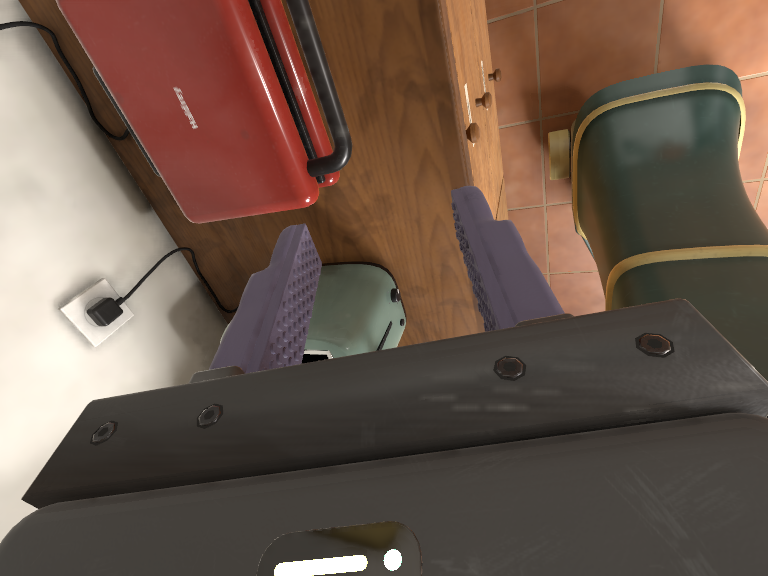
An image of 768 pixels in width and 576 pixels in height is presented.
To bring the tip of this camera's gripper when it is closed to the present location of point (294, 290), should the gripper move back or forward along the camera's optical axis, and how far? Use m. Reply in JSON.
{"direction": "back", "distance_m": 0.027}

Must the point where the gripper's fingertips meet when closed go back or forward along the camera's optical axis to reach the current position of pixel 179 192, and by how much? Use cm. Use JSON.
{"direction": "forward", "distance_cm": 38.9}

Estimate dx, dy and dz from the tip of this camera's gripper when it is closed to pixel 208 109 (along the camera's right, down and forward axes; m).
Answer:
(-0.204, -0.185, 0.298)

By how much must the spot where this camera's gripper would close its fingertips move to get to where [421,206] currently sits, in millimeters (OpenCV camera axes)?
(57, -98, 424)

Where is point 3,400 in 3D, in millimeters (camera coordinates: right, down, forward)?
(-531, 157, 538)

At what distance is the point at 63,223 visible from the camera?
0.614 m

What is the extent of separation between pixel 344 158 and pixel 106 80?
0.304 metres

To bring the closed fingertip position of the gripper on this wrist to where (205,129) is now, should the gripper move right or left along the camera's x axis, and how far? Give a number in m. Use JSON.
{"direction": "left", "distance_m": 0.215}

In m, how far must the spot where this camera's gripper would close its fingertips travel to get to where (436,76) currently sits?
0.396

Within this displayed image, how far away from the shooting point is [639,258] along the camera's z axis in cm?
69.7

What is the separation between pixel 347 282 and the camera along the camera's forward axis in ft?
2.029

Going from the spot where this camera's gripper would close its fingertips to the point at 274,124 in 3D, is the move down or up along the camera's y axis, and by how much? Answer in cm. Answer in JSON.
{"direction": "up", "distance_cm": 16.3}

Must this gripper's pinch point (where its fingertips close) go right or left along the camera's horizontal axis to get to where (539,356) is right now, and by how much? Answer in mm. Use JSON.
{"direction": "right", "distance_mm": 25}

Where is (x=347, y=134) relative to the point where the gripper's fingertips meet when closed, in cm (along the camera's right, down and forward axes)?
(-4.2, -15.6, 29.8)

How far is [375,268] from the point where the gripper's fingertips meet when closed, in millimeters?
495

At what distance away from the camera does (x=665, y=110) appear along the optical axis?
88.1 centimetres

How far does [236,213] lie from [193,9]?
0.231 m

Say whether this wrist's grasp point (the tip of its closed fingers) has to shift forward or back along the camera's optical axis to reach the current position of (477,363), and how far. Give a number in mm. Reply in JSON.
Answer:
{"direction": "back", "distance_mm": 90}

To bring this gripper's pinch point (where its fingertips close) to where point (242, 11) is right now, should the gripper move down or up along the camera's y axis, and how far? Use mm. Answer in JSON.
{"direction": "up", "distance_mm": 256}

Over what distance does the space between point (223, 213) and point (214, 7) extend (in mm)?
243
